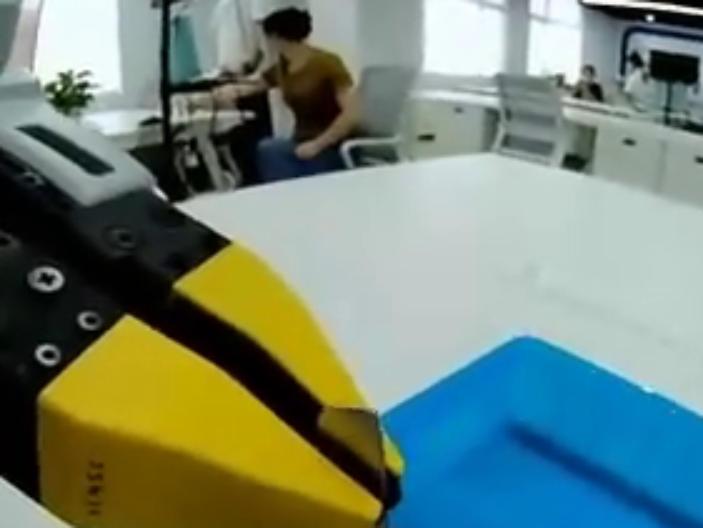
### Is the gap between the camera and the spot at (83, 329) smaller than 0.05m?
no

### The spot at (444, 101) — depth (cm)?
Around 328cm.

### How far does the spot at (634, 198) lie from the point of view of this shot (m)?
Looks like 0.80m.

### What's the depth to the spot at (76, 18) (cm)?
The spot at (76, 18) sits about 369cm away.

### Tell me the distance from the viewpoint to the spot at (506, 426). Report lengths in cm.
It's 27cm away.

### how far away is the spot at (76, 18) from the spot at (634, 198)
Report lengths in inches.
roughly 177in

